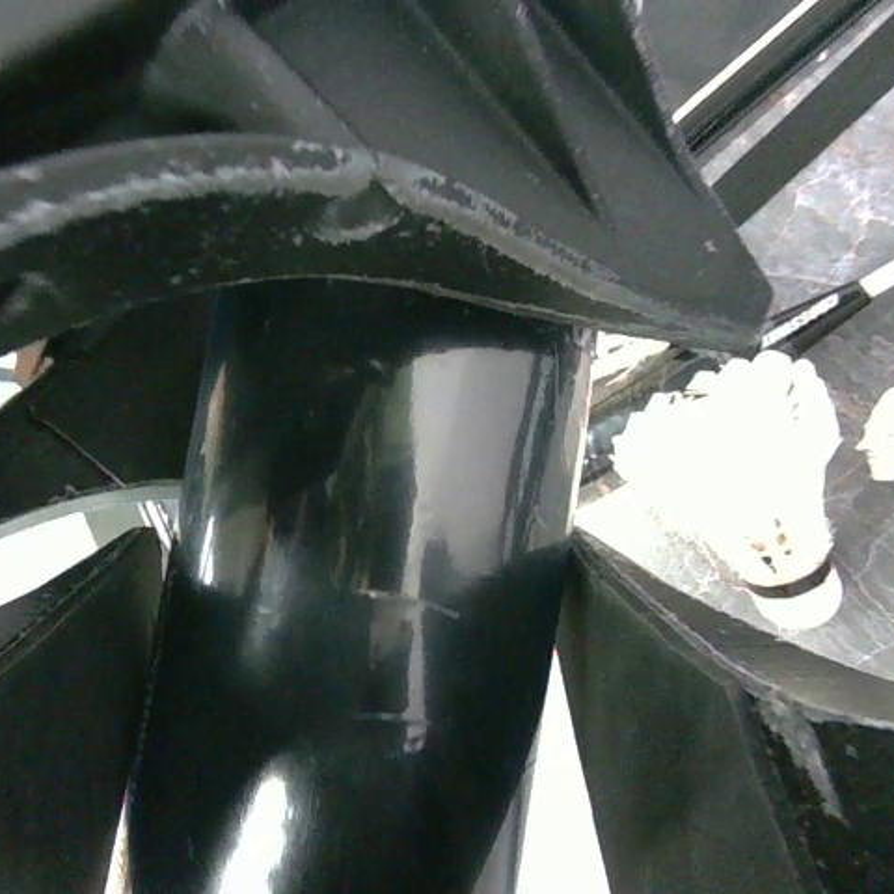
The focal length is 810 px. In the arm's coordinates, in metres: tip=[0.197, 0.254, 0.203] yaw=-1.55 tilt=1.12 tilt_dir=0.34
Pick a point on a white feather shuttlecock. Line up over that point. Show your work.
White feather shuttlecock: pixel (725, 447)
Spot straight below the gripper: (354, 540)
Error right in the image ≈ 0.043 m
Error up in the image ≈ 0.032 m
Image right, in the arm's axes = (cos(yaw), sin(yaw)) = (cos(-1.55), sin(-1.55)) = (0.021, -1.000)
Image up, in the arm's axes = (-sin(yaw), cos(yaw)) = (1.000, 0.021)
Move = error right × image right + error up × image up = 0.043 × (0.021, -1.000) + 0.032 × (1.000, 0.021) = (0.033, -0.042) m
Goal = tip + move = (0.197, 0.254) + (0.033, -0.042) = (0.230, 0.212) m
Length of the move = √(0.033² + (-0.042)²) = 0.053 m
Lined up before the move (within 0.02 m)? 0.053 ≥ 0.02, so no
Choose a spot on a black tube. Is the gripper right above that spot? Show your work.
Black tube: pixel (358, 619)
Spot straight below the gripper: (354, 540)
Error right in the image ≈ 0.024 m
Error up in the image ≈ -0.011 m
Image right, in the arm's axes = (cos(yaw), sin(yaw)) = (cos(-1.55), sin(-1.55)) = (0.021, -1.000)
Image up, in the arm's axes = (-sin(yaw), cos(yaw)) = (1.000, 0.021)
Move = error right × image right + error up × image up = 0.024 × (0.021, -1.000) + (-0.011) × (1.000, 0.021) = (-0.010, -0.024) m
Goal = tip + move = (0.197, 0.254) + (-0.010, -0.024) = (0.187, 0.230) m
Length of the move = √((-0.010)² + (-0.024)²) = 0.026 m
Lined up (within 0.02 m)? 0.026 ≥ 0.02, so no
